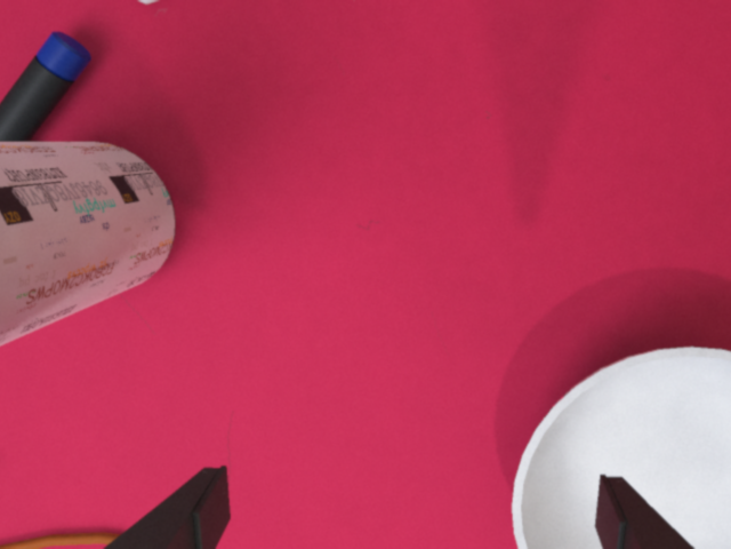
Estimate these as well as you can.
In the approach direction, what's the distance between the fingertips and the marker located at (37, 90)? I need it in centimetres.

8.2 centimetres forward.

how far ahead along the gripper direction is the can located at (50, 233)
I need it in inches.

I'd say 0.7 inches.

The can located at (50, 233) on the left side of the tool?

yes

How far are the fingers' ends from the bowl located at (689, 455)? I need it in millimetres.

I estimate 130 millimetres.

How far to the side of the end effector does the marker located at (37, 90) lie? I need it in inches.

Something like 5.0 inches left.

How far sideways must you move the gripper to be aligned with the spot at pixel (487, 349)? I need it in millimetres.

That's 24 millimetres right.

